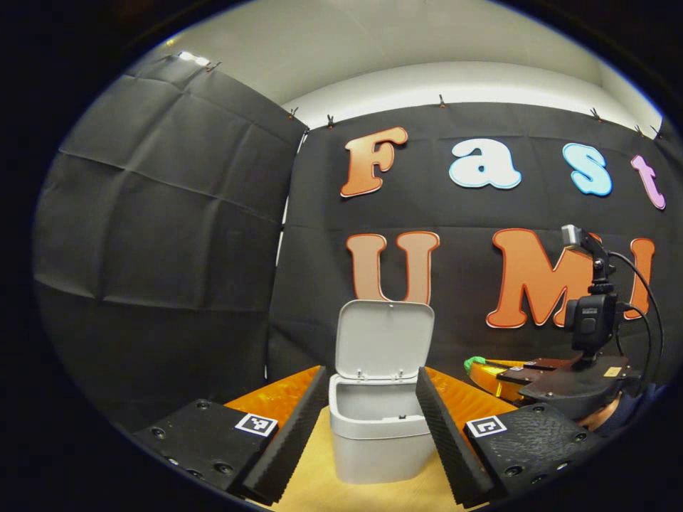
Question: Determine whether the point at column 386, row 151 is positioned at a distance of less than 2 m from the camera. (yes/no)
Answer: Yes

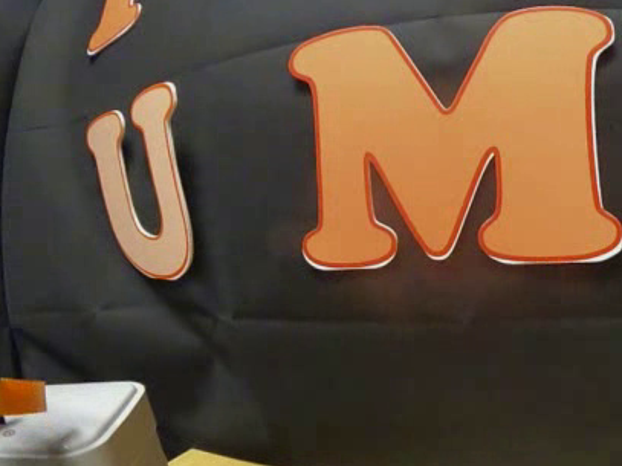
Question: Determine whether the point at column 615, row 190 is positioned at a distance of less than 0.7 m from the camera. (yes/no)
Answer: Yes

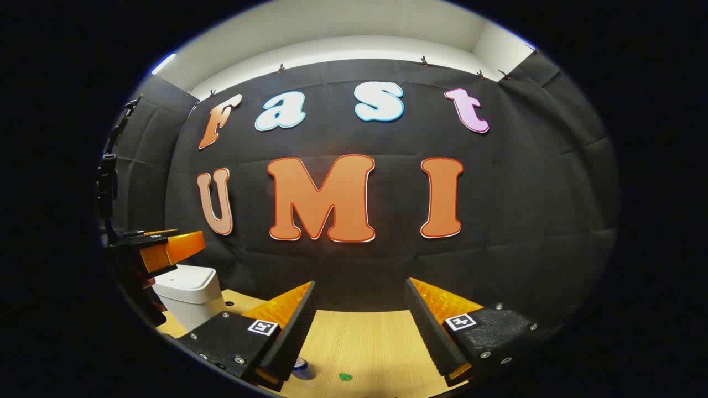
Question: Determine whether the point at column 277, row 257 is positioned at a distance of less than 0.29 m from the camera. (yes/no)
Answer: No

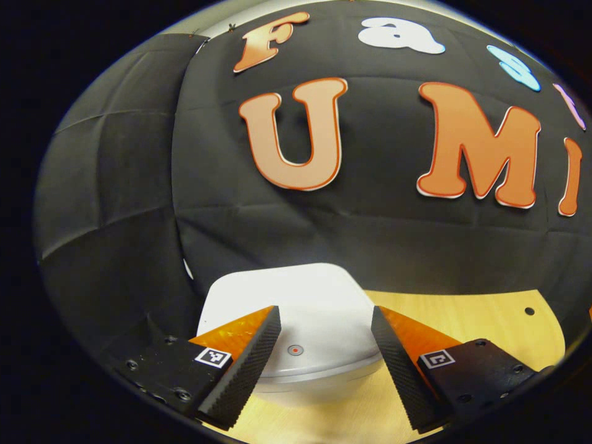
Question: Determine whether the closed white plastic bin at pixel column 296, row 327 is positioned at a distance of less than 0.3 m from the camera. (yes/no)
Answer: Yes

